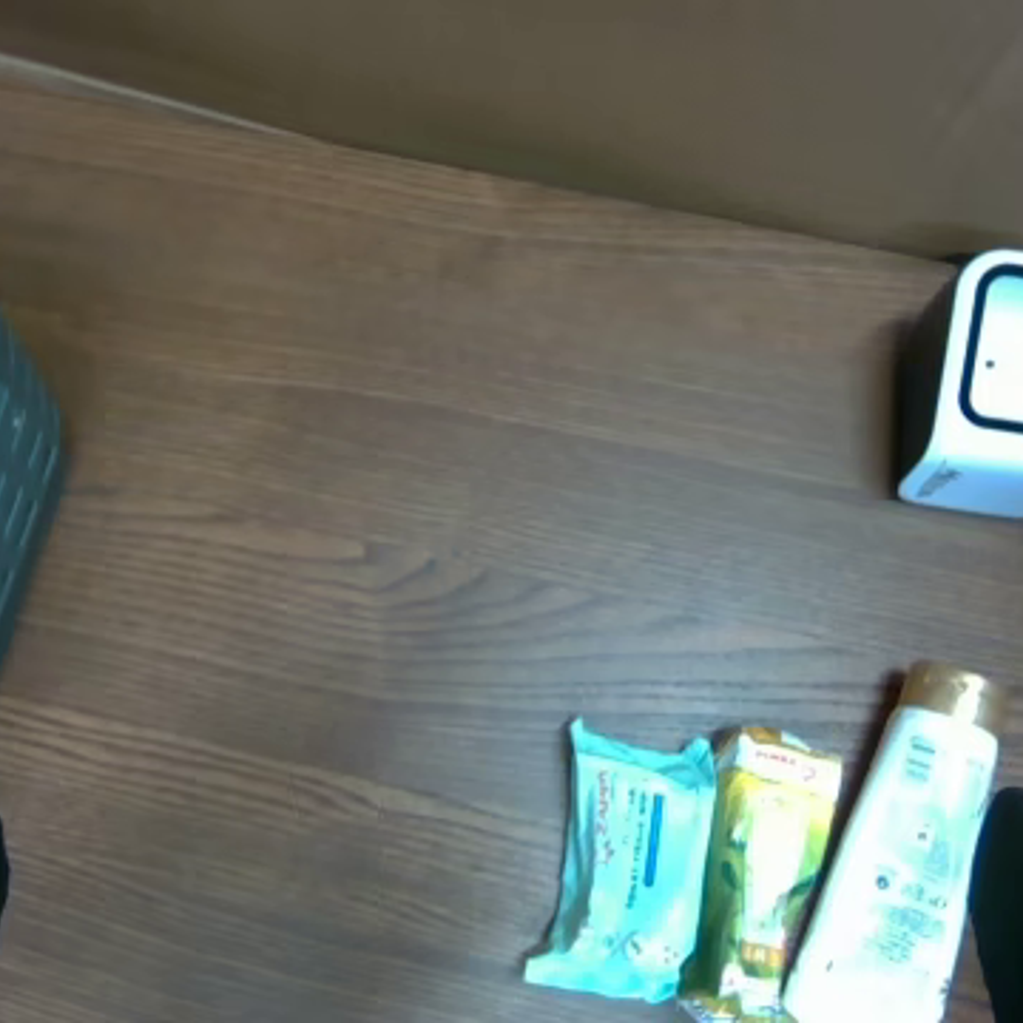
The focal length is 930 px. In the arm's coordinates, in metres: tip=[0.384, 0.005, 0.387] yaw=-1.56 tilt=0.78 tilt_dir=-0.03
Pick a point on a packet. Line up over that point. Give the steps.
Packet: pixel (643, 794)
Where the gripper would land: (436, 827)
Error right in the image: about 0.099 m
Error up in the image: about 0.016 m
Image right, in the arm's axes = (cos(yaw), sin(yaw)) = (cos(-1.56), sin(-1.56)) = (0.011, -1.000)
Image up, in the arm's axes = (-sin(yaw), cos(yaw)) = (1.000, 0.011)
Move = error right * image right + error up * image up = 0.099 * (0.011, -1.000) + 0.016 * (1.000, 0.011) = (0.017, -0.099) m
Target = tip + move = (0.384, 0.005) + (0.017, -0.099) = (0.401, -0.094) m
Distance to move = sqrt(0.017^2 + (-0.099)^2) = 0.100 m
Lined up already (within 0.02 m)? 0.100 >= 0.02, so no
